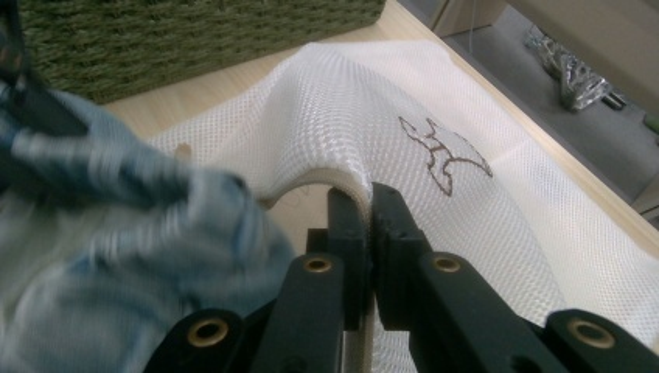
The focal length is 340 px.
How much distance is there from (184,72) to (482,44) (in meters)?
1.73

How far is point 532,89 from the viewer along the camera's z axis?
1.56 metres

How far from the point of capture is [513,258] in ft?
0.73

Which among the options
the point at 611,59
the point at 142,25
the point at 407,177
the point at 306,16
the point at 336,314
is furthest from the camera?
the point at 611,59

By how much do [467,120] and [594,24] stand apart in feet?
4.26

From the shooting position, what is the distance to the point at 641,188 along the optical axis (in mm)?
1372

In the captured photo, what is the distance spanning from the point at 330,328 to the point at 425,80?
0.38 metres

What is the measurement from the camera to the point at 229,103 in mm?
287

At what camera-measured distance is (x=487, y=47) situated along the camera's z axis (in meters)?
1.66

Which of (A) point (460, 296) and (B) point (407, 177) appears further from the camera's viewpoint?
(B) point (407, 177)

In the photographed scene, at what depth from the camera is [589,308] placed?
0.28m

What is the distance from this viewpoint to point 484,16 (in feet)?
5.49

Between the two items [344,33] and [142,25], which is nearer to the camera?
[142,25]

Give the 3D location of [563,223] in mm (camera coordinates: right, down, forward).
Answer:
(222, 35, 318)

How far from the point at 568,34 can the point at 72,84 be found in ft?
5.28

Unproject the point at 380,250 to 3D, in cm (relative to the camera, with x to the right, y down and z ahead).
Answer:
(1.3, 1.6, 8.3)

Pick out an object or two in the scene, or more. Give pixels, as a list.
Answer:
- mesh bag (404, 109)

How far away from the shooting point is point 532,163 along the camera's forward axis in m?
0.35
